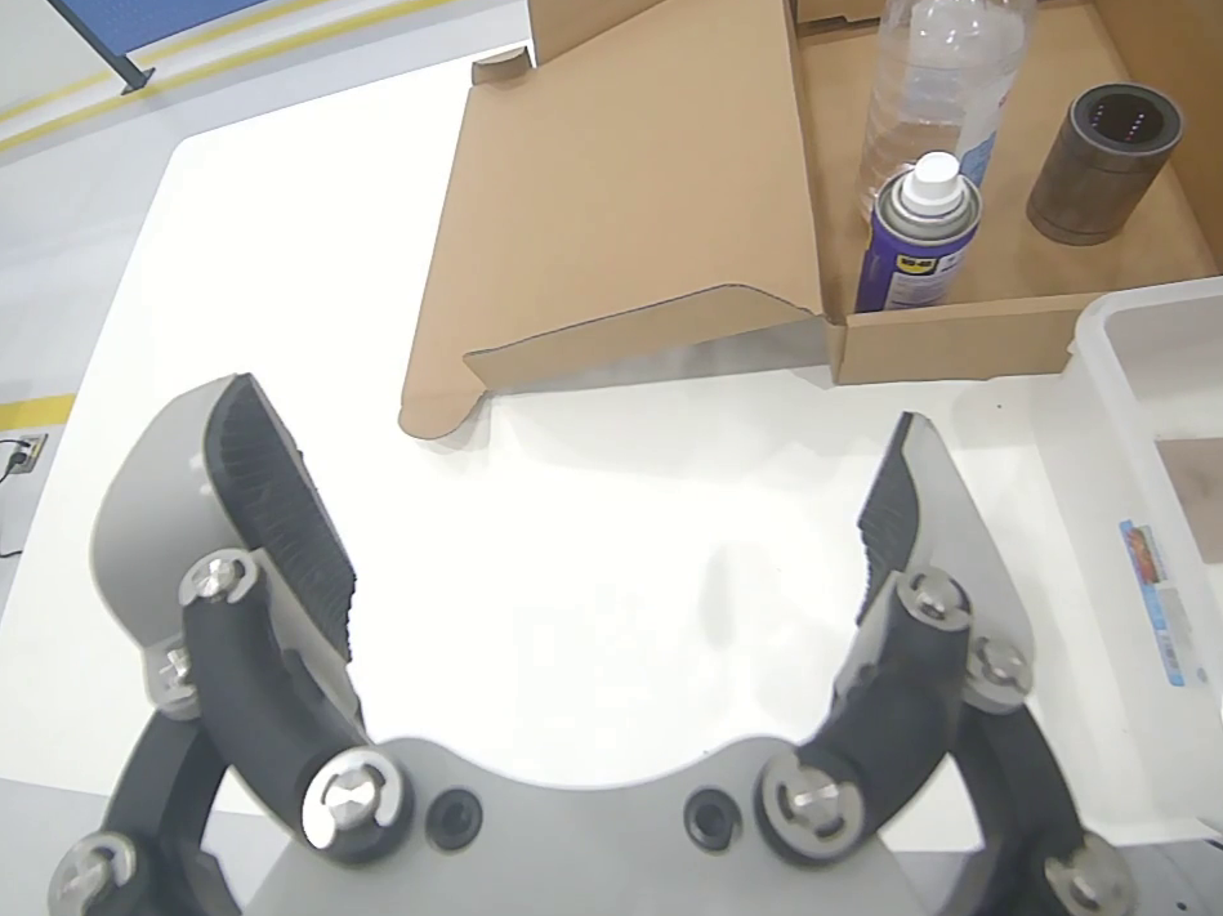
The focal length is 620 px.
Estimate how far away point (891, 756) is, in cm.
6.6
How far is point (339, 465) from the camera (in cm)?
41.0
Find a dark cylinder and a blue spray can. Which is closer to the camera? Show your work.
Dark cylinder: at (1119, 132), depth ≈ 29.9 cm
Blue spray can: at (924, 222), depth ≈ 26.1 cm
Comparison: 26.1 < 29.9
Closer to the camera: blue spray can
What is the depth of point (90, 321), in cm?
189.6
